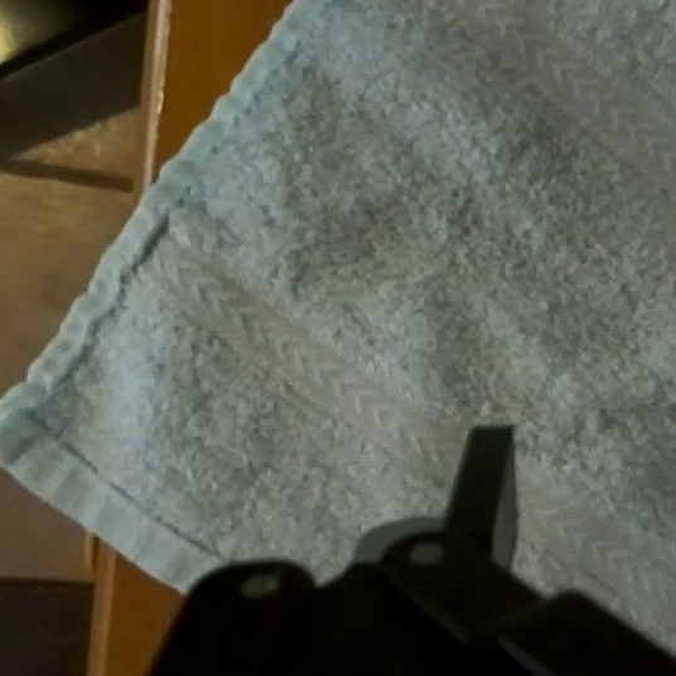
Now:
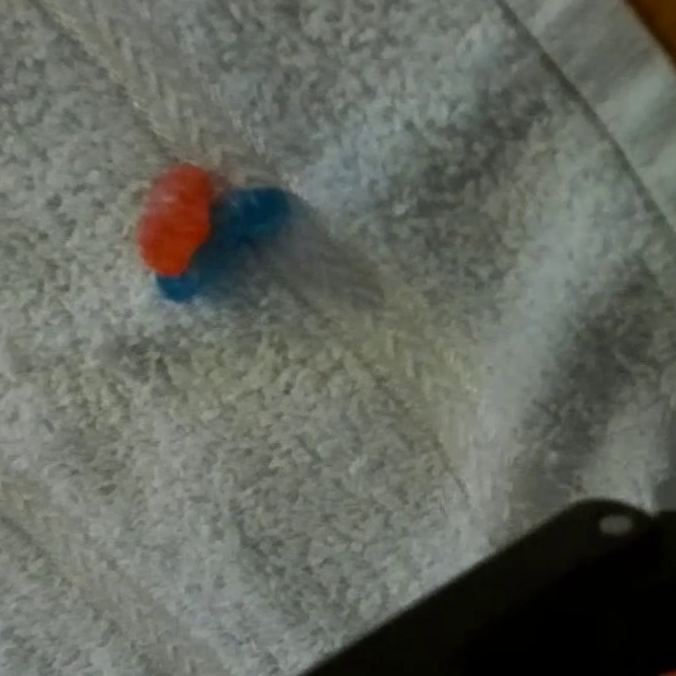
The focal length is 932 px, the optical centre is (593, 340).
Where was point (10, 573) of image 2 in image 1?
hidden
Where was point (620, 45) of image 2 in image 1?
out of view
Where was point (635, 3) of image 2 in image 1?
out of view
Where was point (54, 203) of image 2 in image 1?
[626, 287]
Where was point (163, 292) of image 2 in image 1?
out of view
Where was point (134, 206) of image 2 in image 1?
out of view
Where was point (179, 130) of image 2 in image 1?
out of view
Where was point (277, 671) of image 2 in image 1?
out of view
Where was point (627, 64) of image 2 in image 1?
out of view
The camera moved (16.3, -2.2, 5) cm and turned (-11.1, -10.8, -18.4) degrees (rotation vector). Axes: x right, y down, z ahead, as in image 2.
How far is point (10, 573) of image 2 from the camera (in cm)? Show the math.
Match in image 1: hidden, so can't triangulate
Depth ≈ 20.8 cm
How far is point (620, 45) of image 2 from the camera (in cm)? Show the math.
Match in image 1: out of view, so can't triangulate
Depth ≈ 15.1 cm
